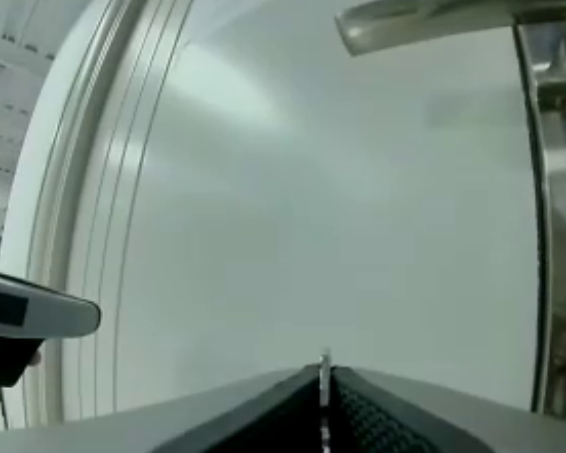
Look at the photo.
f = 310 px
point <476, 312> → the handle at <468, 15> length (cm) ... 14.6
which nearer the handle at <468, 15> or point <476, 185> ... handle at <468, 15>
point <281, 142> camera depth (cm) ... 25.1
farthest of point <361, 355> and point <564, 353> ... point <361, 355>
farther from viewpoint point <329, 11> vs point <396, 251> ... point <329, 11>
